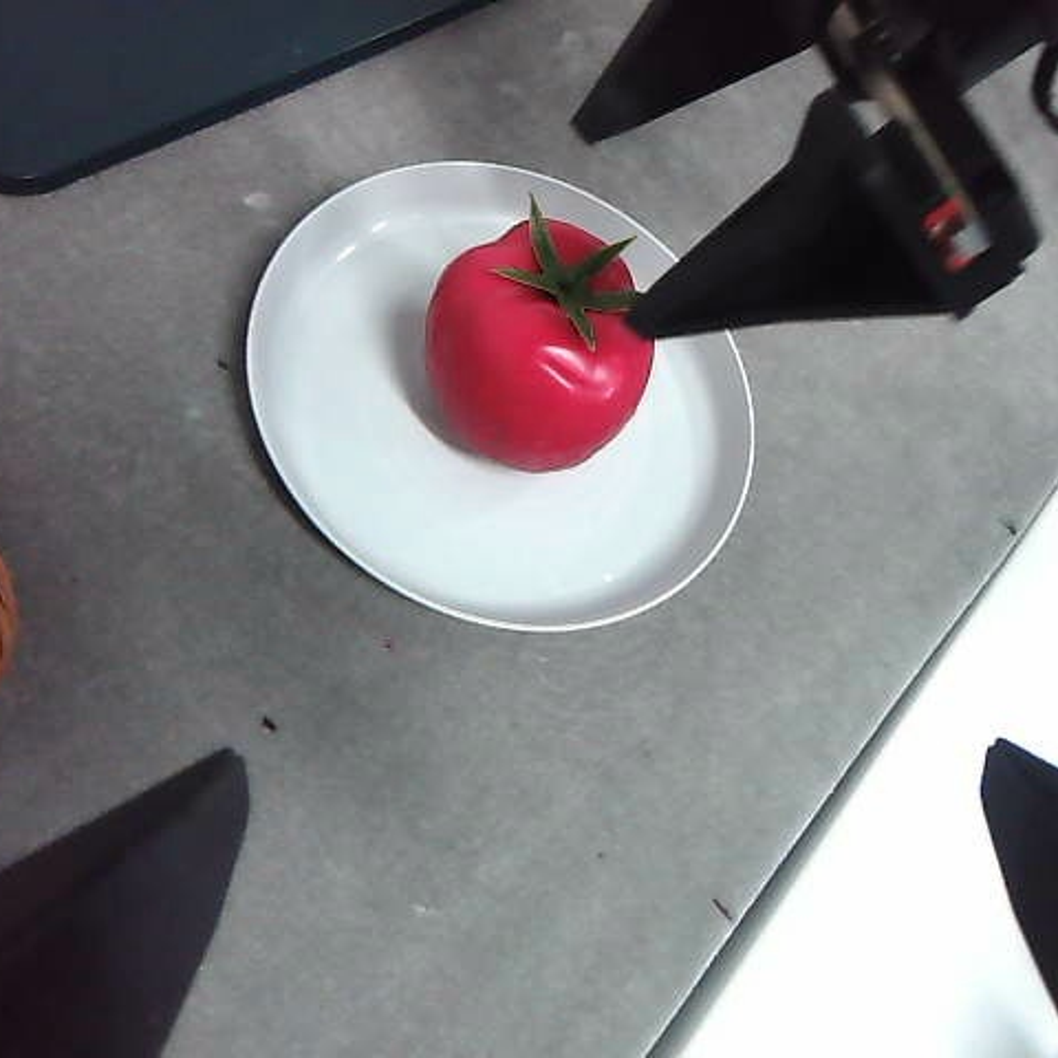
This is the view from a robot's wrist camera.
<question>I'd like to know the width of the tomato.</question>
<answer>Approximately 0.075 meters.</answer>
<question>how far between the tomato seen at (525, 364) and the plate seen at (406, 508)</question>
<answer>About 0.069 meters, straight-line.</answer>
